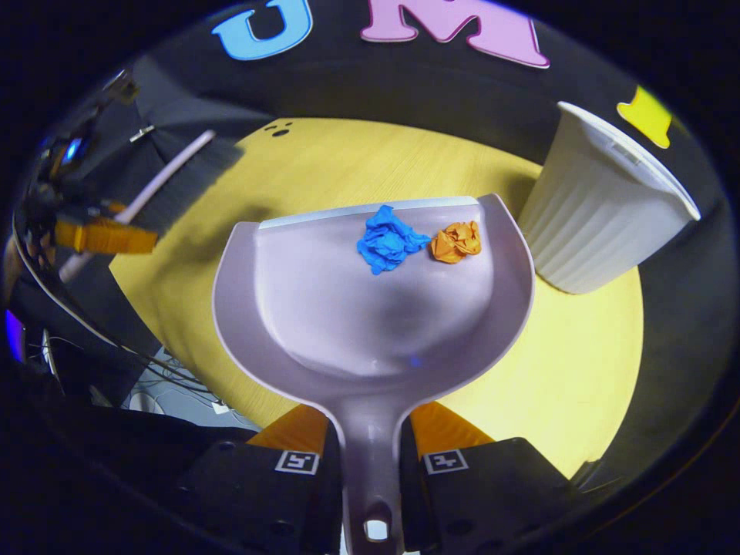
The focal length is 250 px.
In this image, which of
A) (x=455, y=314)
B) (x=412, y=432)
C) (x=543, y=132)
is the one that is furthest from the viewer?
(x=543, y=132)

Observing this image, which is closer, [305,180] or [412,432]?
[412,432]

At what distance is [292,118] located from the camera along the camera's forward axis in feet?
1.660

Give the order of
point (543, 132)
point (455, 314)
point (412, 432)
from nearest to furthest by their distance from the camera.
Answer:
point (412, 432) → point (455, 314) → point (543, 132)

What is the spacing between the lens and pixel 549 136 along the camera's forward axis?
0.882 ft

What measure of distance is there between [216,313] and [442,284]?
0.149m

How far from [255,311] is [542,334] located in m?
0.258

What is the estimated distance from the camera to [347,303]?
16.5 centimetres

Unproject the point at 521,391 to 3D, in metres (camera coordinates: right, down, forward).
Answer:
(0.139, 0.116, 0.171)

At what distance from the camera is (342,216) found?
0.173 meters

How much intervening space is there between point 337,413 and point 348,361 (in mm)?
47

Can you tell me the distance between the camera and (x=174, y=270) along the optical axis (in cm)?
27.0

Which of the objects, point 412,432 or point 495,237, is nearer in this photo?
point 412,432

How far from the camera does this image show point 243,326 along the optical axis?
0.145 metres

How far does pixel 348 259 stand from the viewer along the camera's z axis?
0.570ft

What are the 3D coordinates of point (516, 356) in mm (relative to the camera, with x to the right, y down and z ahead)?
(137, 82, 189)

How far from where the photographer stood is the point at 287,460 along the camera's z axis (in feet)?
0.193

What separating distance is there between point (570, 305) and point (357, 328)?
238mm

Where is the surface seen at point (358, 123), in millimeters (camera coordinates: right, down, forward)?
(-24, -381, 441)

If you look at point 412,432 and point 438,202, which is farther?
point 438,202

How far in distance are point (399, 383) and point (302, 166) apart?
1.252 ft

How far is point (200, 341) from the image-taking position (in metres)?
0.218

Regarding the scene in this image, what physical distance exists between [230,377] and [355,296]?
166 millimetres
